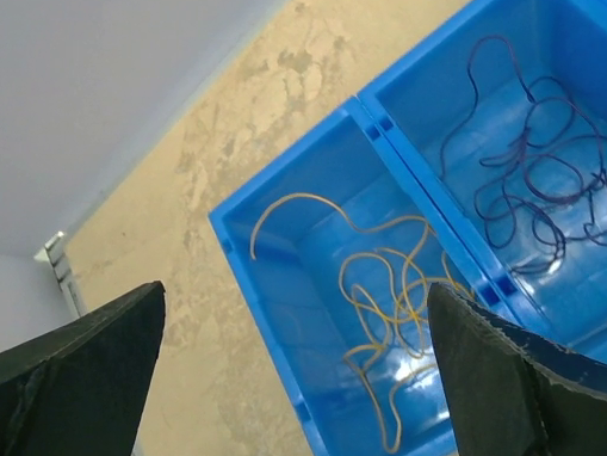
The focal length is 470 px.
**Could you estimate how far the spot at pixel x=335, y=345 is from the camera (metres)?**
0.397 m

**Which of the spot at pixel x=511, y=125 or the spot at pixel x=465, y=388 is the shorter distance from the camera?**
the spot at pixel x=465, y=388

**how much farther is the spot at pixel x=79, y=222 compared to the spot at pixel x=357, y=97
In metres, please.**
0.311 m

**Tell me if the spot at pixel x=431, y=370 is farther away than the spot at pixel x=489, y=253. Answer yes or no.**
yes

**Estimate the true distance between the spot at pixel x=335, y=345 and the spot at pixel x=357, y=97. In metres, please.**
0.205 m

